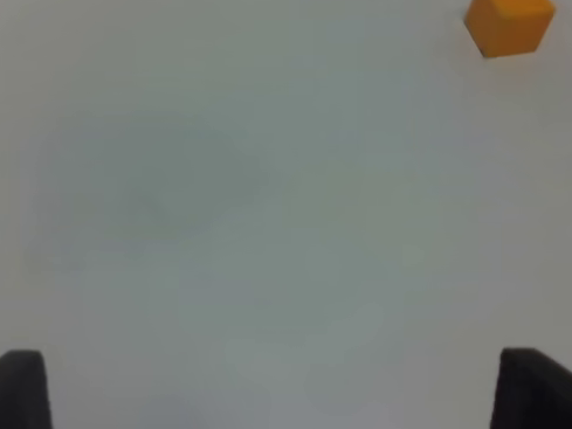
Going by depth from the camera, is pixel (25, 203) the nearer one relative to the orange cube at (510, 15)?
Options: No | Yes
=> Yes
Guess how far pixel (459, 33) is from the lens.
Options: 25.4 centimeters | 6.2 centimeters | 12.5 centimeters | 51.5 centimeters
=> 51.5 centimeters
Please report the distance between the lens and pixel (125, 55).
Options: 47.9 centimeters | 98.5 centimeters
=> 47.9 centimeters
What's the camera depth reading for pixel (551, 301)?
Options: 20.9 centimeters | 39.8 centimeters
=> 39.8 centimeters
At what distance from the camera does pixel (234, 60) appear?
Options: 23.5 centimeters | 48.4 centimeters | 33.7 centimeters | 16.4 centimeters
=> 48.4 centimeters
